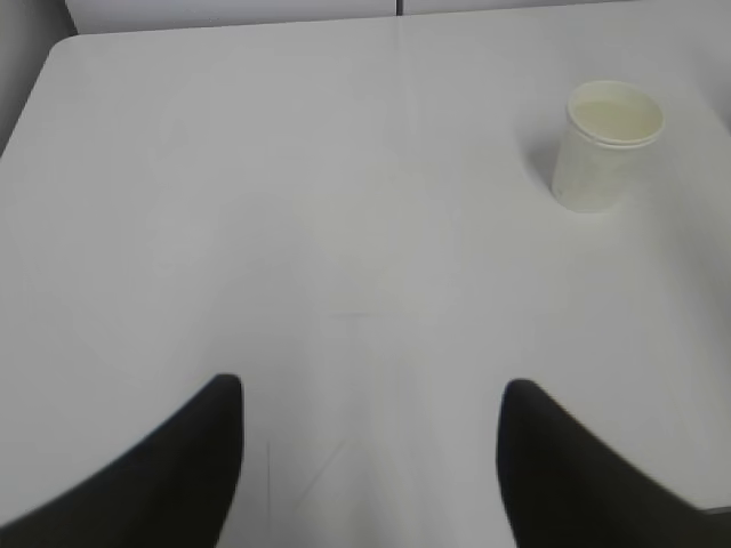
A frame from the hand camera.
**Question:** Give the two-axis move, ignoring depth, that centers the gripper on the cup.
**Answer:** 7.1 inches to the right, 0.6 inches up.

**Question:** How far ahead of your fingertips is the cup, counting only the way the gripper faces?
**Answer:** 12.8 inches.

